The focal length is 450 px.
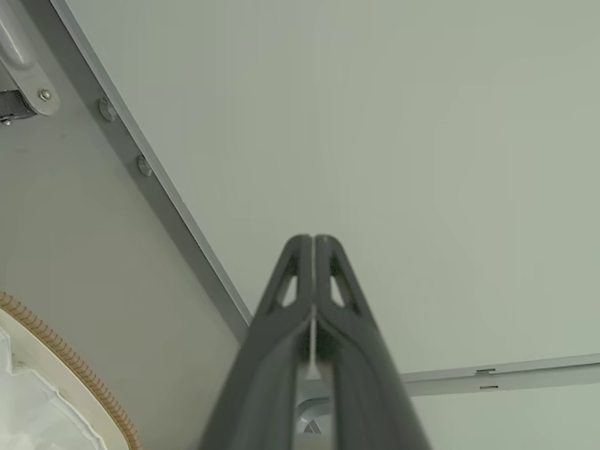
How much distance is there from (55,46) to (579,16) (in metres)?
0.697

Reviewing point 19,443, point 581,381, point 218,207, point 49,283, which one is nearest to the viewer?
point 19,443

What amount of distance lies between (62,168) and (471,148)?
1.873ft

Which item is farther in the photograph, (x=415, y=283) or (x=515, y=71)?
(x=415, y=283)

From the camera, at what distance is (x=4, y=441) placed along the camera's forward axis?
423 mm

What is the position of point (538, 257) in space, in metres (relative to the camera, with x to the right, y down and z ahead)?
(0.371, 0.049, 0.681)

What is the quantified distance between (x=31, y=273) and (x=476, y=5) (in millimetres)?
620

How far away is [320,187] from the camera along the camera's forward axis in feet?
2.236

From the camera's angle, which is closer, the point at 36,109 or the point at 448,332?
the point at 36,109

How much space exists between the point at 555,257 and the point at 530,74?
0.298m

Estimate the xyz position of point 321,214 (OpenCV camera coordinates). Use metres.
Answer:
(0.038, -0.018, 0.710)

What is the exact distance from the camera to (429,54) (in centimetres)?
53.8

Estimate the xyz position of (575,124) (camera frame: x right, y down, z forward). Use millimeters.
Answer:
(346, -126, 545)

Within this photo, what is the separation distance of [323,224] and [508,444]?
0.706m

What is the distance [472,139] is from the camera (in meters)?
0.591

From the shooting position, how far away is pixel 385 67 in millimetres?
559

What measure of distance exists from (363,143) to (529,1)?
0.836 feet

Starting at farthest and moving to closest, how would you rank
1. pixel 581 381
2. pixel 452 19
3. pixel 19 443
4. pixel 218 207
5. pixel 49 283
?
pixel 581 381, pixel 218 207, pixel 49 283, pixel 452 19, pixel 19 443

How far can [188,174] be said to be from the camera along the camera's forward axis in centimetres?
71.1

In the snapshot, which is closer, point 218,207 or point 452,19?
point 452,19

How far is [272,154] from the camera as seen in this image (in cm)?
66.2

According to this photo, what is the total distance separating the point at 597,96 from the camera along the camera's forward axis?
0.518m

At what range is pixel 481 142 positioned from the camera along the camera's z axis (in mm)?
591
